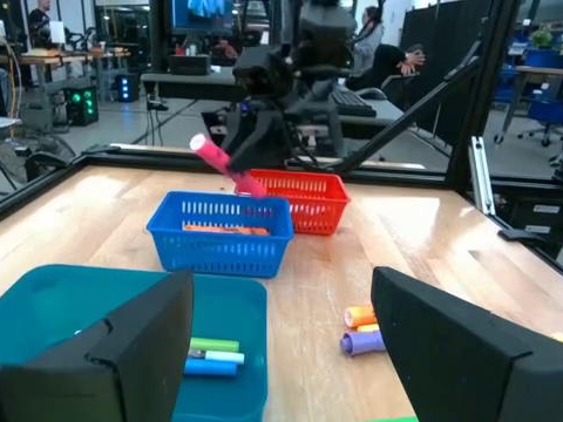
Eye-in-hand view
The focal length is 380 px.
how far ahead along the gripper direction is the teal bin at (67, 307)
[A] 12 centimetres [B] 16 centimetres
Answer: B
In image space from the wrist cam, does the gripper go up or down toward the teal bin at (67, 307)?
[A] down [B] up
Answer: A
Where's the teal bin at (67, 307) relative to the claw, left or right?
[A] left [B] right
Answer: A
